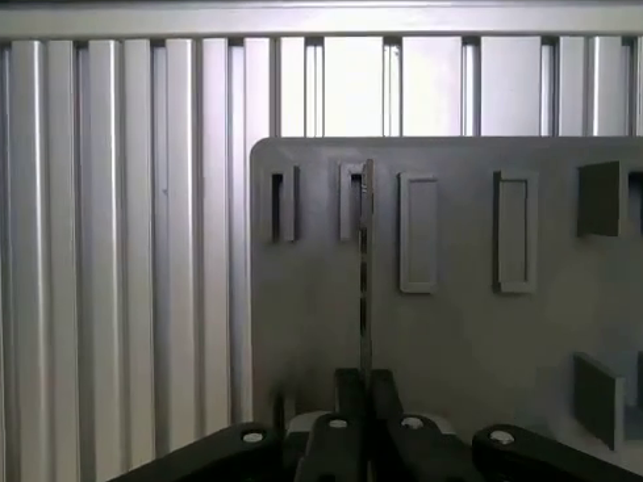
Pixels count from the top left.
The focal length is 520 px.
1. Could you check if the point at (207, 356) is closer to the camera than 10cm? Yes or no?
no
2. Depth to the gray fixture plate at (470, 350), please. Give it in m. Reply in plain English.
Relative to the camera, the gray fixture plate at (470, 350) sits at a depth of 0.256m.
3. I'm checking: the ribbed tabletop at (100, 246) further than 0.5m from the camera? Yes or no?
no
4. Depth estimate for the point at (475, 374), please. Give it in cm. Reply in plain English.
In this image, the depth of the point at (475, 374) is roughly 25.7cm.
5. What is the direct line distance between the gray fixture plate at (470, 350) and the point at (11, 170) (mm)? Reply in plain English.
The segment joining the gray fixture plate at (470, 350) and the point at (11, 170) has a length of 251mm.
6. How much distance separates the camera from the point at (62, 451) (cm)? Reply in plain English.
From where the picture was taken, the point at (62, 451) is about 27.2cm away.
